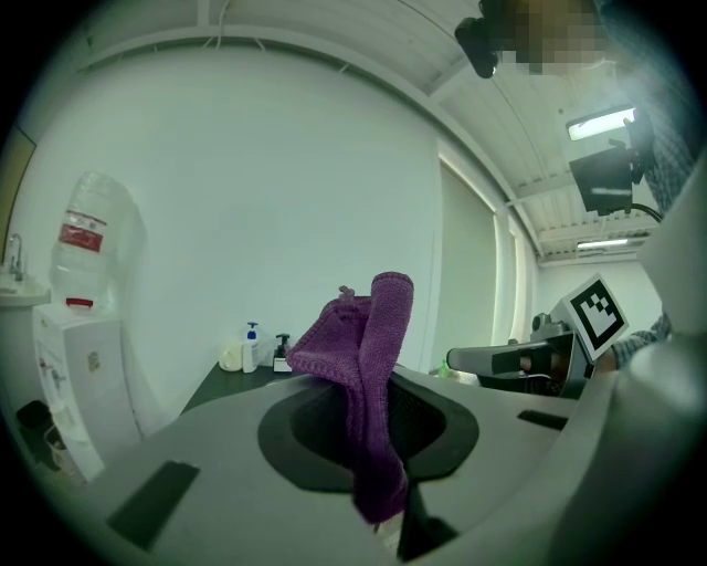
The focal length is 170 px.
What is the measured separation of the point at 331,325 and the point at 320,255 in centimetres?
62.6

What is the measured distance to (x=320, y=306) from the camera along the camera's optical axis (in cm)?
69.3

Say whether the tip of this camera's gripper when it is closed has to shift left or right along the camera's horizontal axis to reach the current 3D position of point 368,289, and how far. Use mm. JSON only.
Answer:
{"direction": "right", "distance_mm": 49}

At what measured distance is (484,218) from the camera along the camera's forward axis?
176.3 centimetres

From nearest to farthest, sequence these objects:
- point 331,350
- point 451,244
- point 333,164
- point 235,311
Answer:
1. point 331,350
2. point 235,311
3. point 333,164
4. point 451,244

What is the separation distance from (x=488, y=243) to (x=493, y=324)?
1.087 meters

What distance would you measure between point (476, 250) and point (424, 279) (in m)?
1.173

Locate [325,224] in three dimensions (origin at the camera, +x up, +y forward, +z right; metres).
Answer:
(0.256, 0.701, -0.137)

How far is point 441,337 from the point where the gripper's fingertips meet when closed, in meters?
1.442

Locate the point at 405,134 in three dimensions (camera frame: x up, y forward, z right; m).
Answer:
(1.078, 0.941, 0.356)

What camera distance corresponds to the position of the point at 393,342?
0.090 m

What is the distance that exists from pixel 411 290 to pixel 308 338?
0.229ft

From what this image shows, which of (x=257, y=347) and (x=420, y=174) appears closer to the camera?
(x=257, y=347)

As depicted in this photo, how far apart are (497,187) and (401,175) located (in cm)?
190.9

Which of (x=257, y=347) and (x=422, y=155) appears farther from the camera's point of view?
(x=422, y=155)

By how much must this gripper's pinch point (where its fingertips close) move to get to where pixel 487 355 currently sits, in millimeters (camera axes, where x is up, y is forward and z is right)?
(-19, 24, 123)

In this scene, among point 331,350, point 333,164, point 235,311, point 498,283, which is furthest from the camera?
point 498,283

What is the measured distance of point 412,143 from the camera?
0.966 meters

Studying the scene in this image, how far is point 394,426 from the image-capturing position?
7.8 centimetres

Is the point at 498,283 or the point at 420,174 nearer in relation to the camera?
the point at 420,174

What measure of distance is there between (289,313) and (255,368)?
250mm

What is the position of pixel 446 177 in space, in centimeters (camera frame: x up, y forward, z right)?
(107.0, 139.6, 90.9)

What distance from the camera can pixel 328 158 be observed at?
2.293 ft

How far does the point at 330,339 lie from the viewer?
96 millimetres

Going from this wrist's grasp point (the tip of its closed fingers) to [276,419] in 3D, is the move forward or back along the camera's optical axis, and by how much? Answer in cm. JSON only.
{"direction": "back", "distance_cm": 6.2}

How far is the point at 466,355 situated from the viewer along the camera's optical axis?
0.507ft

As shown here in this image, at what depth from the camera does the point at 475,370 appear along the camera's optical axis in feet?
0.466
